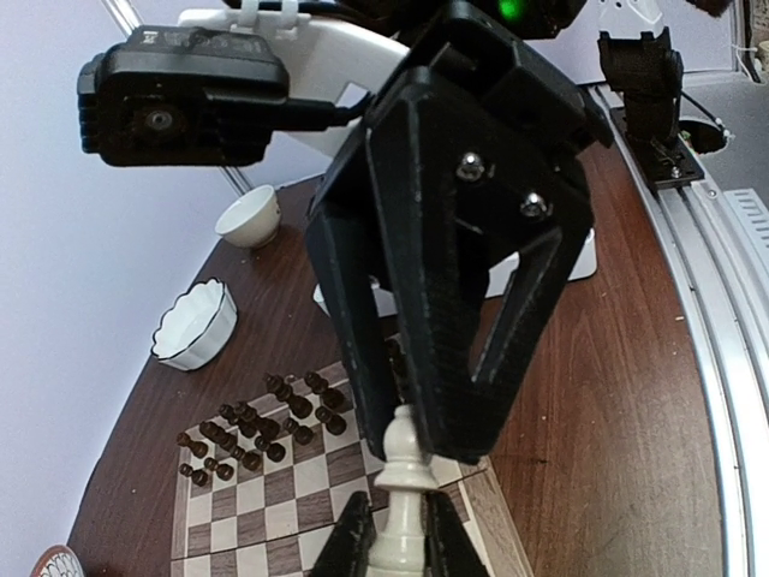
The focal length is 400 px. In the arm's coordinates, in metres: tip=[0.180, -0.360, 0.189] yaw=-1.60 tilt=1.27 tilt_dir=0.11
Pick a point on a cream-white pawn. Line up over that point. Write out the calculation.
Cream-white pawn: pixel (397, 553)
Spot straight below the gripper: (400, 509)
Gap right in the picture ~ 0.008 m
Gap up in the picture ~ -0.017 m
Picture right, in the arm's axes = (cos(yaw), sin(yaw)) = (cos(-1.60), sin(-1.60)) = (-0.029, -1.000)
Picture up, in the arm's axes = (-sin(yaw), cos(yaw)) = (1.000, -0.029)
Move = gap right * picture right + gap up * picture up = 0.008 * (-0.029, -1.000) + (-0.017) * (1.000, -0.029) = (-0.017, -0.008) m
Goal = tip + move = (0.180, -0.360) + (-0.017, -0.008) = (0.163, -0.368) m
Distance to move = sqrt((-0.017)**2 + (-0.008)**2) = 0.019 m
Lined up before the move (within 0.02 m)? 0.019 < 0.02, so yes
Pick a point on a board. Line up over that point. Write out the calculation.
Board: pixel (260, 523)
Spot straight below the gripper: (400, 509)
Gap right in the picture ~ -0.182 m
Gap up in the picture ~ 0.044 m (as if seen from straight overhead; perspective puts the point's pixel below the landing spot)
Picture right, in the arm's axes = (cos(yaw), sin(yaw)) = (cos(-1.60), sin(-1.60)) = (-0.029, -1.000)
Picture up, in the arm's axes = (-sin(yaw), cos(yaw)) = (1.000, -0.029)
Move = gap right * picture right + gap up * picture up = -0.182 * (-0.029, -1.000) + 0.044 * (1.000, -0.029) = (0.049, 0.181) m
Goal = tip + move = (0.180, -0.360) + (0.049, 0.181) = (0.229, -0.179) m
Distance to move = sqrt(0.049**2 + 0.181**2) = 0.188 m
Lined up before the move (within 0.02 m)? 0.188 >= 0.02, so no
